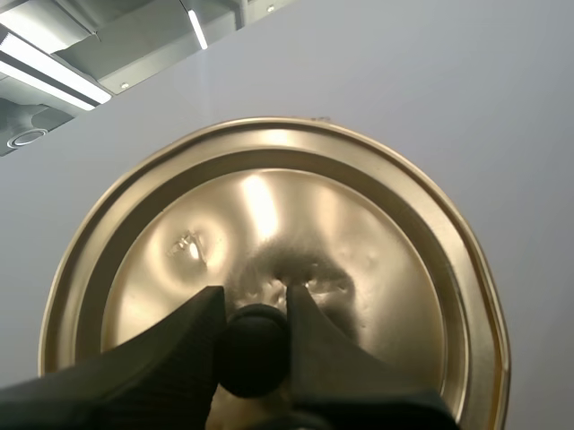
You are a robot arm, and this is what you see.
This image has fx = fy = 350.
**Question:** i need the depth for the spot at pixel (106, 60)
Roughly is fine. Use a full sentence.
**Answer:** From the look of it, the spot at pixel (106, 60) is 10 feet from the camera.

**Question:** How much further from the camera does the spot at pixel (78, 83) appear to be than the spot at pixel (500, 83)? Roughly is fine. Use a full sentence.
**Answer:** Behind the spot at pixel (500, 83), at a greater camera distance, sits the spot at pixel (78, 83), by 8 feet.

**Question:** Between the spot at pixel (50, 116) and the spot at pixel (540, 205), which is nearer the lens? Use a full sentence.
**Answer:** Out of the spot at pixel (540, 205) and the spot at pixel (50, 116), closest to the camera is the spot at pixel (540, 205).

**Question:** How far is the spot at pixel (540, 205) away from the spot at pixel (210, 17)? Roughly is fine. Use a full sentence.
**Answer:** Taking depth into account, the spot at pixel (540, 205) and the spot at pixel (210, 17) are 10 feet apart.

**Question:** What's the range from the camera to the spot at pixel (79, 51)? Roughly is fine. Use a full sentence.
**Answer:** The range from the camera to the spot at pixel (79, 51) is 9 feet.

